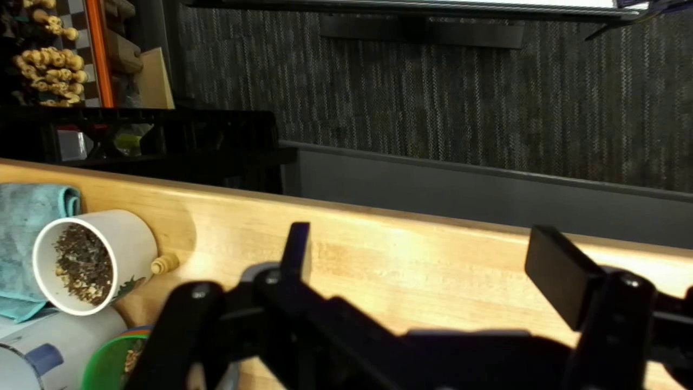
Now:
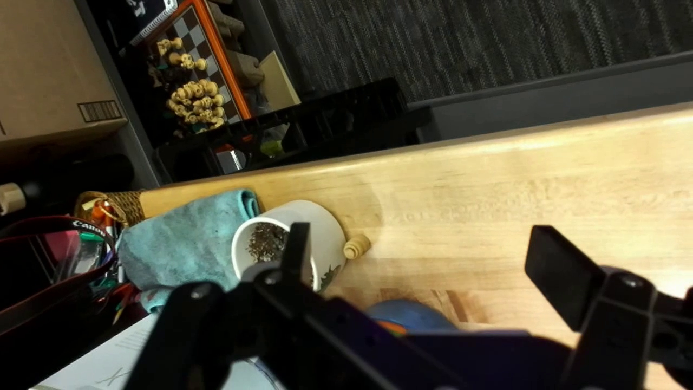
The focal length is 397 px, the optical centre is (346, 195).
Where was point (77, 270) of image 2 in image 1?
out of view
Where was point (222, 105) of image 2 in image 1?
[83, 82]
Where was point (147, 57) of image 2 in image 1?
[5, 2]
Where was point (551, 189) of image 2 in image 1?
[322, 251]
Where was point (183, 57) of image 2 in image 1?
[51, 19]
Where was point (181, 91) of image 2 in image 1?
[36, 53]
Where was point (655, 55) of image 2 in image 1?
[470, 163]
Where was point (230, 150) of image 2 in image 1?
[78, 132]
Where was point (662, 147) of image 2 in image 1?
[389, 240]
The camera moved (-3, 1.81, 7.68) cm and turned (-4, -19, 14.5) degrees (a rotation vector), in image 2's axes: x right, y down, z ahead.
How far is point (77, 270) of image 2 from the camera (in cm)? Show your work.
In image 1: out of view, so can't triangulate
Depth by eye ≈ 80.8 cm
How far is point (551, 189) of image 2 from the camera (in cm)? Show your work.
In image 1: (322, 251)
Lens distortion: small
Without the rotation = (322, 251) rotated by (4, 19, -14.5) degrees = (467, 212)
Disparity in x = 467 − 551 = -84 px
Pixels from centre = 467 − 346 = 121 px
Depth = (focal length × move right − pixels from centre × move ahead) / disparity = (397 × (-3) − 121 × 7.68) / (-84) = (-1191 − 929.28) / (-84) = -2120.28 / (-84) = 25.2 cm
